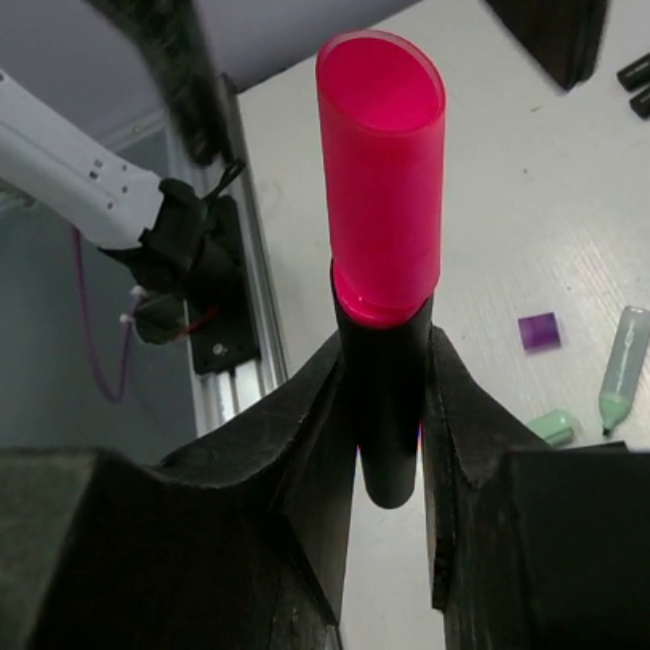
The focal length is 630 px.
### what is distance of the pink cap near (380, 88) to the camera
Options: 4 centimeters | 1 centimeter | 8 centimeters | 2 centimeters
8 centimeters

